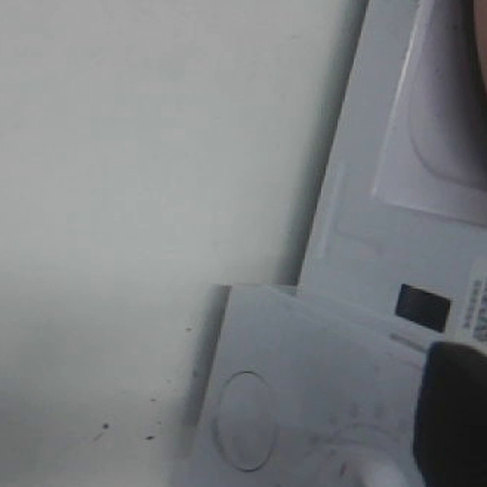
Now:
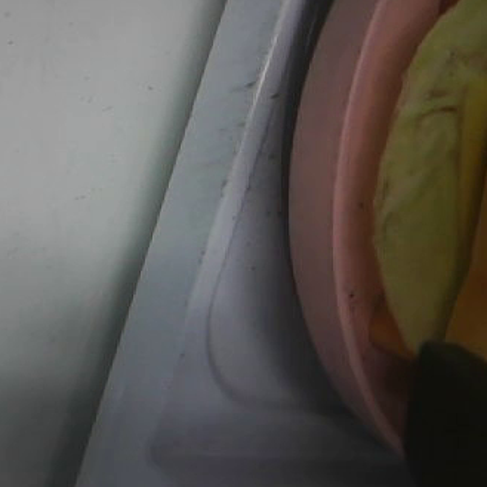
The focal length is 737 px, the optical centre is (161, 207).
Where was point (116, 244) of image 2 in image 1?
[312, 74]
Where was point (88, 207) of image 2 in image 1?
[292, 43]
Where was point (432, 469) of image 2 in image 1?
on the gripper
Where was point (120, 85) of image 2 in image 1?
out of view
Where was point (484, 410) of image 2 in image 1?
on the gripper
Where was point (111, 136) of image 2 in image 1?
out of view
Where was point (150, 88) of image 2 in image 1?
out of view
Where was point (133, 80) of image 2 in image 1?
out of view
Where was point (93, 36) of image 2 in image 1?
out of view
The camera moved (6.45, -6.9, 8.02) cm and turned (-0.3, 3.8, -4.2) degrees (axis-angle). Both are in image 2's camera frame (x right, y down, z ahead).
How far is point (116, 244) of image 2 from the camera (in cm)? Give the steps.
Same point in image 1: (312, 74)
Lens distortion: small
Without the rotation = (312, 74) rotated by (0.3, -3.8, 4.2) degrees = (271, 81)
Shift in y = 81 - 244 = -163 px
Pixels from centre = 81 - 207 = -126 px
Depth = (focal length × move down - pixels from centre × move ahead) / shift = (737 × (-6.9) - (-126) × 8.02) / (-163) = (-5085.3 - (-1010.52)) / (-163) = -4074.78 / (-163) = 25.0 cm
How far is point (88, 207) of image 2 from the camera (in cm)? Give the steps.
Same point in image 1: (292, 43)
Lens distortion: small
Without the rotation = (292, 43) rotated by (0.3, -3.8, 4.2) degrees = (254, 49)
Shift in x = 254 - 88 = 166 px
Pixels from centre = 254 - 161 = 93 px
Depth = (focal length × move right - pixels from centre × move ahead) / shift = (737 × 6.45 - 93 × 8.02) / 166 = (4753.65 - 745.86) / 166 = 4007.79 / 166 = 24.1 cm
